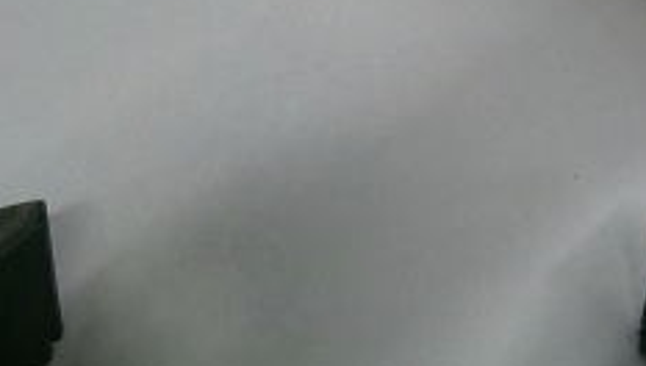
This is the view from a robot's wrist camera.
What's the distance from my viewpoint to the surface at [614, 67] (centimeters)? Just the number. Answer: 12.7
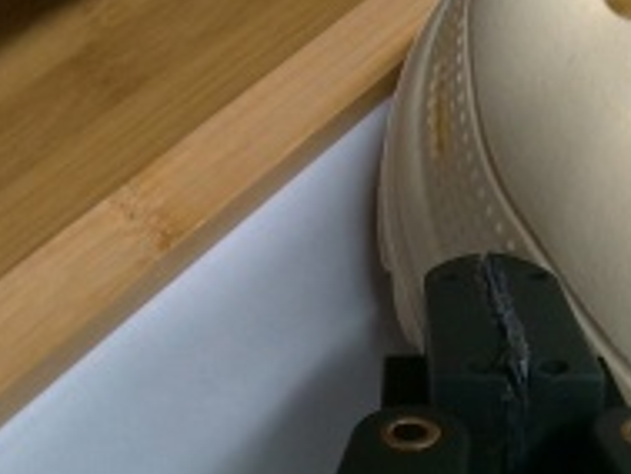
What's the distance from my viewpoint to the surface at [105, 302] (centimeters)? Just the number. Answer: 14.9
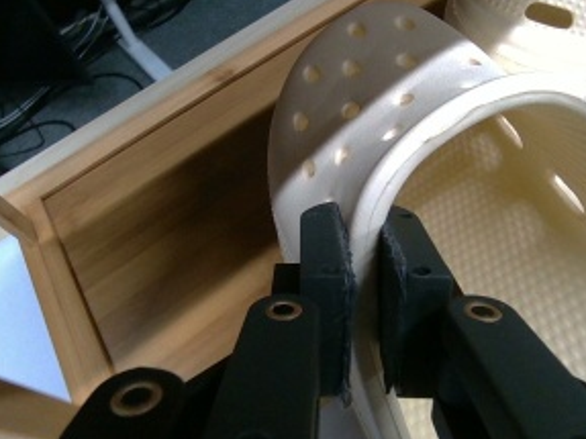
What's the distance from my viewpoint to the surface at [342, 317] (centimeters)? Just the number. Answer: 8.1
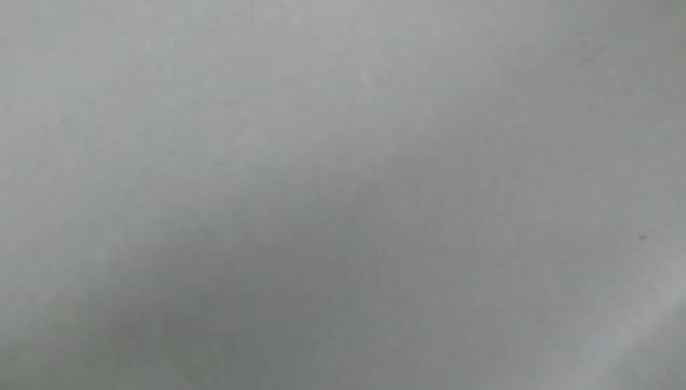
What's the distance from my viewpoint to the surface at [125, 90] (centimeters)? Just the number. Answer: 12.3
